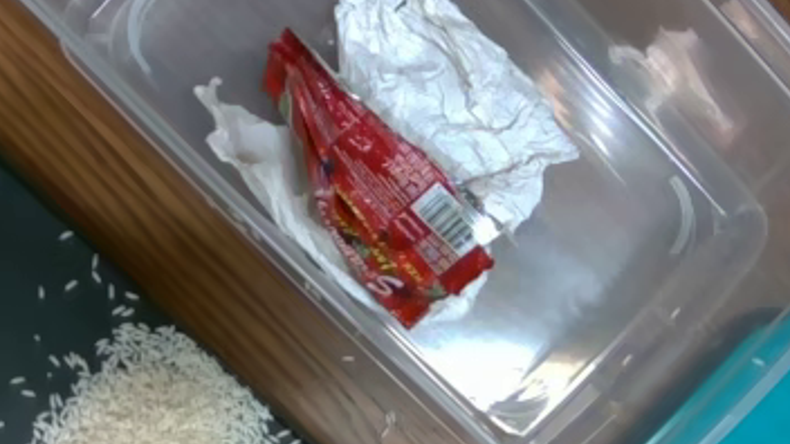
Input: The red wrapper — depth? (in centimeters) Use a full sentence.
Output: Looking through the camera, the red wrapper is about 31.5 cm away.
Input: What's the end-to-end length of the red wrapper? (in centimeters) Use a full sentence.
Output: Measured end to end, the red wrapper is approximately 13.0 cm.
